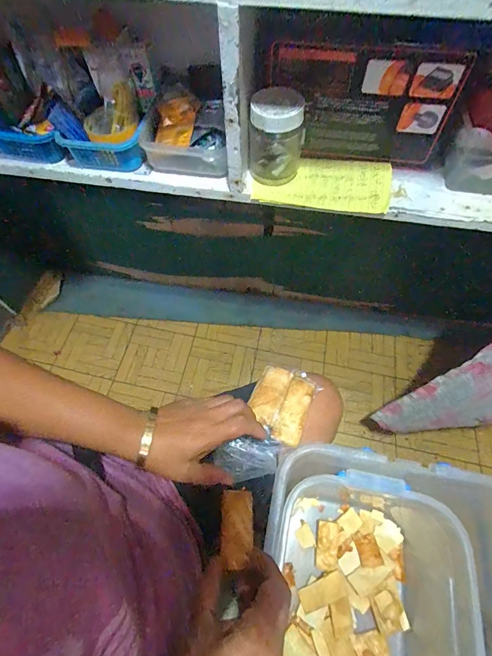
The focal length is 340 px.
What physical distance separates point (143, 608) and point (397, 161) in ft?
2.027

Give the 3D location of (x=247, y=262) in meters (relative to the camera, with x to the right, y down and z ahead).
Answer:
(0.005, -0.216, 1.116)

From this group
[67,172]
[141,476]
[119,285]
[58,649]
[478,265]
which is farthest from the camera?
[119,285]

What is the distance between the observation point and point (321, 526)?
579mm

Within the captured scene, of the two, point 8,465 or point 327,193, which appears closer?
point 8,465

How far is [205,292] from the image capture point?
1.207 metres

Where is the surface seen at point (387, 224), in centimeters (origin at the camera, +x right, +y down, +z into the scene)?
(42.3, -30.7, 100.4)

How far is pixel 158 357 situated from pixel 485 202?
2.962ft

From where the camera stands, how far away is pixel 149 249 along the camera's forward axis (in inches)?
43.37

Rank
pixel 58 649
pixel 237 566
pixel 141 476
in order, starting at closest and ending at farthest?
pixel 58 649, pixel 237 566, pixel 141 476

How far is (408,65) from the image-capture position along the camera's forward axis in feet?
1.329

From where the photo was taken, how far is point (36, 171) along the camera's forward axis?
553mm

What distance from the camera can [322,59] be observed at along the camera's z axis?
41.4cm

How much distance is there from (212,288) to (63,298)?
1.732ft

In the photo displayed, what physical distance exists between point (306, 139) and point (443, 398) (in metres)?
0.548

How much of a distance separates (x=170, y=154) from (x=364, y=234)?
71.5 centimetres

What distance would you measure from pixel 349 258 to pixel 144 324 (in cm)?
72.0

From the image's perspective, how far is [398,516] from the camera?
1.961ft

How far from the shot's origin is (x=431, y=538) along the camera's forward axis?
53.7 centimetres

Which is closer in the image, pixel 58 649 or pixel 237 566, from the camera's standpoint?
pixel 58 649

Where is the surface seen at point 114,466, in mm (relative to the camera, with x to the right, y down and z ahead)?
(-145, 152, 370)

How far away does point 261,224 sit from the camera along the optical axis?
92.2 cm
